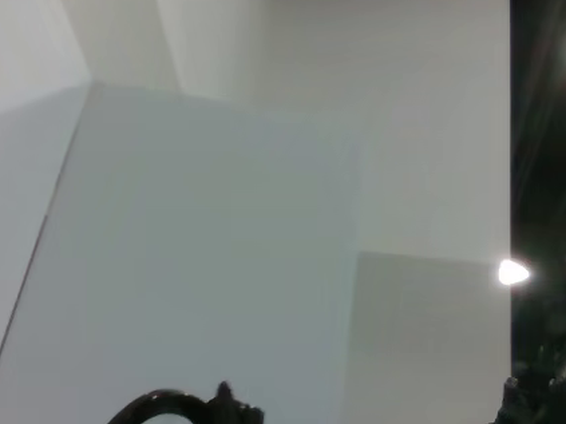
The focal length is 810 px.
> Tell me which of point (269,236) and point (242,8) sits nearer to the lens. Return JSON.
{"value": "point (269,236)"}
> What is the distance between the camera and point (121,138), in centimeters? Return JSON.
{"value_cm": 109.4}
> Now determine: point (70,117) or point (475,123), which is farther from the camera? Return JSON.
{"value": "point (475,123)"}
> How much distance separates the camera from point (549,182), in centimeters? Return JSON.
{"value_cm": 482.3}
